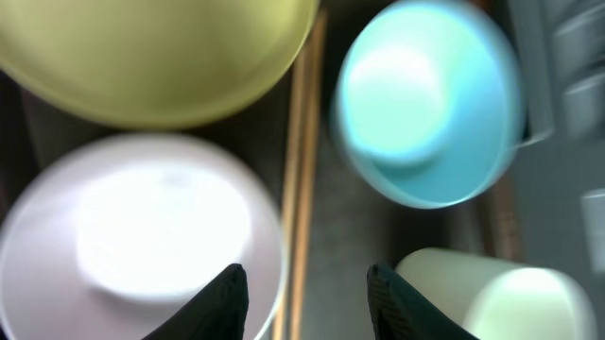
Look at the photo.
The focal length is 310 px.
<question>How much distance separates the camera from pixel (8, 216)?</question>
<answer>161 mm.</answer>
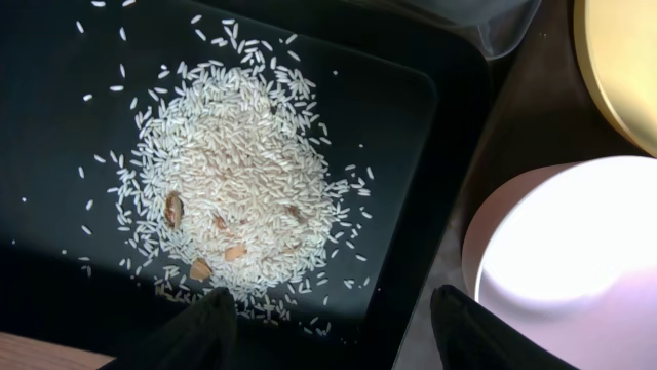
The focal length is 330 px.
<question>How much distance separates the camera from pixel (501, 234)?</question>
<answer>193 mm.</answer>
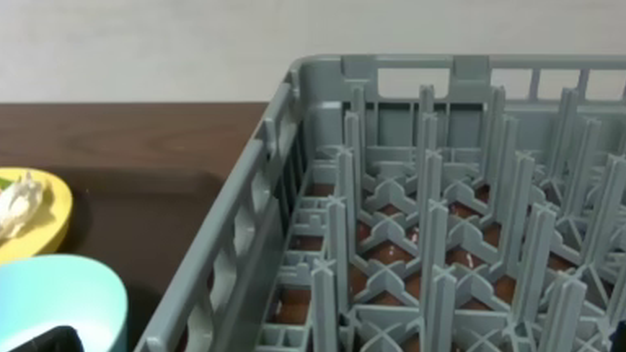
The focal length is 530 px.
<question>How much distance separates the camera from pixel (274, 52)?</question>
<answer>605 mm.</answer>
